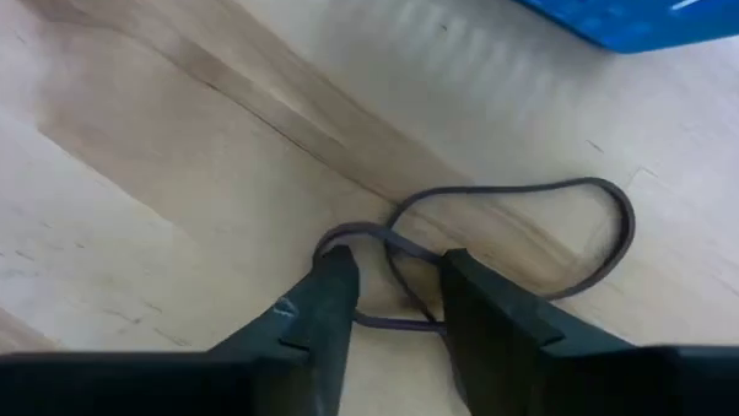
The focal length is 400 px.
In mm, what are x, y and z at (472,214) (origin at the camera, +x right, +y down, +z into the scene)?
(27, 2, 107)

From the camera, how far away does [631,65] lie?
0.107m

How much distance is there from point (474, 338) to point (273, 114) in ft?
0.236

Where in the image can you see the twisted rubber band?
(503,248)

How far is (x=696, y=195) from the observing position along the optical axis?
0.358ft

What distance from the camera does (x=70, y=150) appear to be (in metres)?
0.101

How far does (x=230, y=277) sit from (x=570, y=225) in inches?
3.60

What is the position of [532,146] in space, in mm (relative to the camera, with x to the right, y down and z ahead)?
(43, -16, 107)

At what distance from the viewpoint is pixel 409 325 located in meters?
0.106

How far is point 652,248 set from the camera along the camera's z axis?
109 mm

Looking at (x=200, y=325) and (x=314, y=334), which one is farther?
(x=200, y=325)

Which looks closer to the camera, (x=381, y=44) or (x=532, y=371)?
(x=532, y=371)

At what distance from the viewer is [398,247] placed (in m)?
0.106

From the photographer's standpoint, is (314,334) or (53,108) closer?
(314,334)

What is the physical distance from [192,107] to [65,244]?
0.048m

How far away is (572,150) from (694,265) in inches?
1.84

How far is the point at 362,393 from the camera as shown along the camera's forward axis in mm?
107

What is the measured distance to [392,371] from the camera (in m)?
0.107
